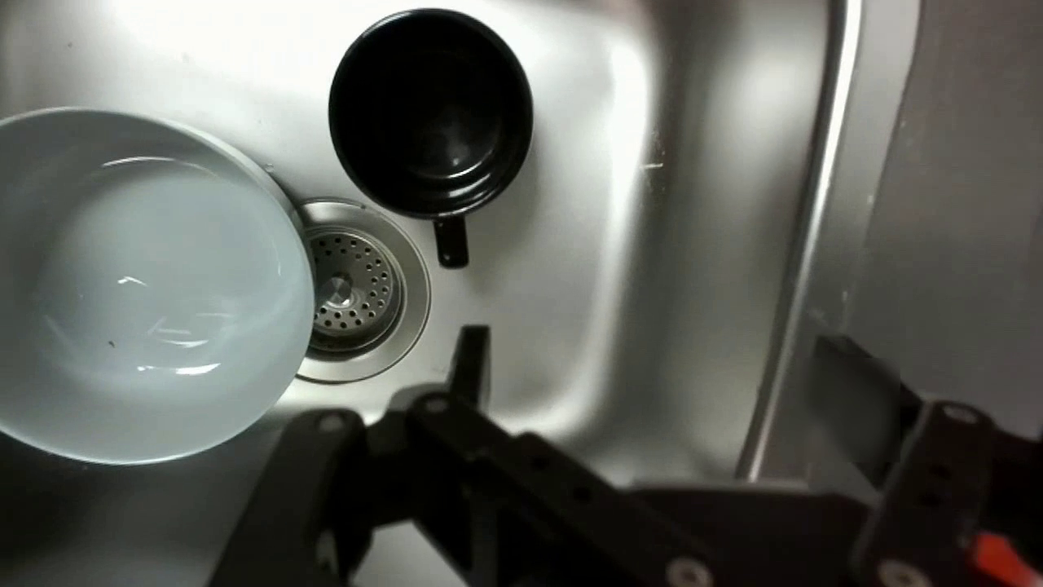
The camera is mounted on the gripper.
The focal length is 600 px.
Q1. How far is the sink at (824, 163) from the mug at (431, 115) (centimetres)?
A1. Around 17.7cm

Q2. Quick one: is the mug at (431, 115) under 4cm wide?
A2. No

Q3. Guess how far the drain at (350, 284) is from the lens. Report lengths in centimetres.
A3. Around 37.4cm

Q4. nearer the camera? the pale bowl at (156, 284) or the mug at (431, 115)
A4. The mug

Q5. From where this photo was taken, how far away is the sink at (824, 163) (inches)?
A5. Around 10.0in

